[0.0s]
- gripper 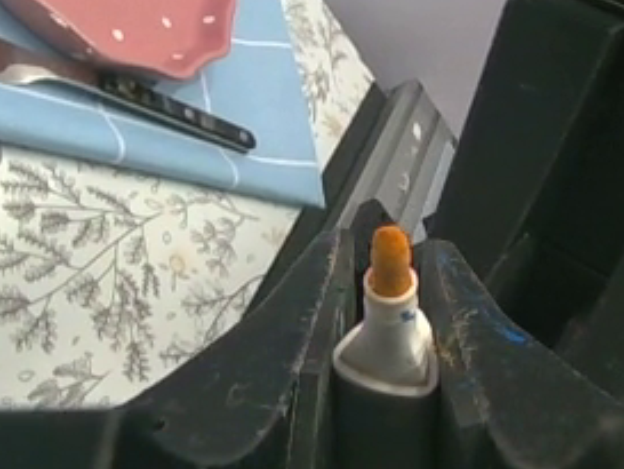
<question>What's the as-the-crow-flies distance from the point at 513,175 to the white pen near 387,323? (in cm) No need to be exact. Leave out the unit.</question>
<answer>7</answer>
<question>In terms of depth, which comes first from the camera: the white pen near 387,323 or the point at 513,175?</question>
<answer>white pen near 387,323</answer>
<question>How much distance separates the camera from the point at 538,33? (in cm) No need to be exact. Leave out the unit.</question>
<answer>16</answer>
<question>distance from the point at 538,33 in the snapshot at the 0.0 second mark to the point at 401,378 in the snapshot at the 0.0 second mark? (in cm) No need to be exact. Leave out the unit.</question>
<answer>8</answer>
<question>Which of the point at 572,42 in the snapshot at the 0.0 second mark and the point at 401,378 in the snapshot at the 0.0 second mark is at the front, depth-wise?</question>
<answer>point at 401,378 in the snapshot at the 0.0 second mark</answer>
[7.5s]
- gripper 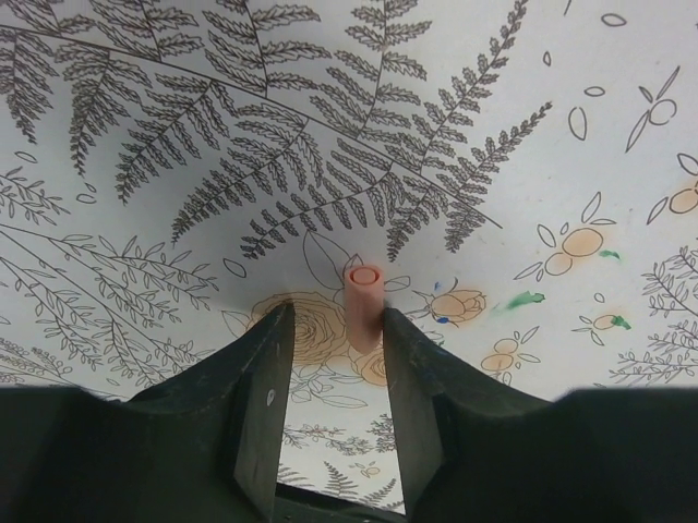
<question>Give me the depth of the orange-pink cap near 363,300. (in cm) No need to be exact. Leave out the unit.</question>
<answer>14</answer>
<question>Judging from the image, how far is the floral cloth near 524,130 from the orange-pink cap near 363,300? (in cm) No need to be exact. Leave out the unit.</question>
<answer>7</answer>
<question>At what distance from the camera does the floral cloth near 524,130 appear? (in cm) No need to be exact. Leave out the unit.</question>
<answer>11</answer>
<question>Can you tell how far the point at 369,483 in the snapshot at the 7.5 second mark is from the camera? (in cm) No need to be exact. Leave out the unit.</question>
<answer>24</answer>
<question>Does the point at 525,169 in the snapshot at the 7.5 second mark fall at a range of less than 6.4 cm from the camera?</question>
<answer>no</answer>
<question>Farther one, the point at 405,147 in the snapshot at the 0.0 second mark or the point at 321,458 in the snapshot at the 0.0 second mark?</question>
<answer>point at 405,147 in the snapshot at the 0.0 second mark</answer>
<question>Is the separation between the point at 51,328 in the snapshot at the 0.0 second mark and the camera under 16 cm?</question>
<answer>no</answer>
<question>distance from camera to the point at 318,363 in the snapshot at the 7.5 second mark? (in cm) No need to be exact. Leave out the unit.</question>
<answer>17</answer>
